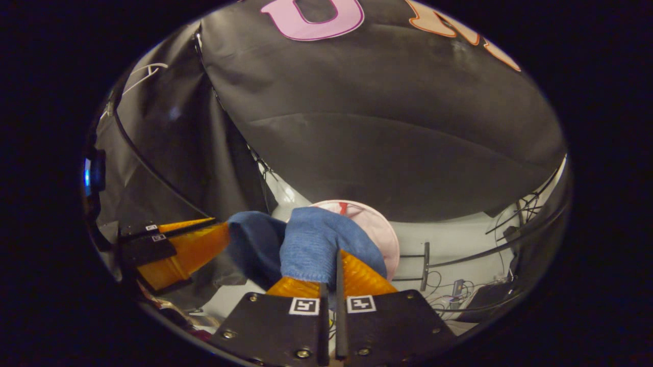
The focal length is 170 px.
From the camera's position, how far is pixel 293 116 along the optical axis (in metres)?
0.453

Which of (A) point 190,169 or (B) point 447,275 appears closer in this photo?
(A) point 190,169

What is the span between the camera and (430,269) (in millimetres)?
572

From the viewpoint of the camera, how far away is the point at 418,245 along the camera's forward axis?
2.242ft

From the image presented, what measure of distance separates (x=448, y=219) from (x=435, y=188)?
0.356 meters

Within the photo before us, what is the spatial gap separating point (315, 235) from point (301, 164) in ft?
1.685

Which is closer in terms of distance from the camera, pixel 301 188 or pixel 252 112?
pixel 252 112

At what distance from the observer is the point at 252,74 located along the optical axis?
35.1 cm

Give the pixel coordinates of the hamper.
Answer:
(380, 229)

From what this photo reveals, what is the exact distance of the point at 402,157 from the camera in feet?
1.481

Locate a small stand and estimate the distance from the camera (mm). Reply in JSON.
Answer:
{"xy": [426, 265], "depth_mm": 592}

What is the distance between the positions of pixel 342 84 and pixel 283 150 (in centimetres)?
34.9

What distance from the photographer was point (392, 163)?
1.594 feet

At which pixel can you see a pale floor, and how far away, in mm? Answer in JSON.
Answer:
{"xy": [459, 244], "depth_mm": 587}

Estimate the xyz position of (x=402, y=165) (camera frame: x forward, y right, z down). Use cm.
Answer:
(47.8, 23.6, -7.8)

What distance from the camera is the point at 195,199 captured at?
1.679 feet

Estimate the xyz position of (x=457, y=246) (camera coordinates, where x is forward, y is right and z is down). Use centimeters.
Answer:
(58.7, 66.3, 34.0)

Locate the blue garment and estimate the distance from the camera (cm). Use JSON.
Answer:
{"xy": [316, 244], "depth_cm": 12.6}

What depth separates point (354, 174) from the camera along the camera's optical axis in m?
0.580

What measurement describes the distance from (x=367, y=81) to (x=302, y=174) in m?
0.474

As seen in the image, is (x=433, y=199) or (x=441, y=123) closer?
(x=441, y=123)
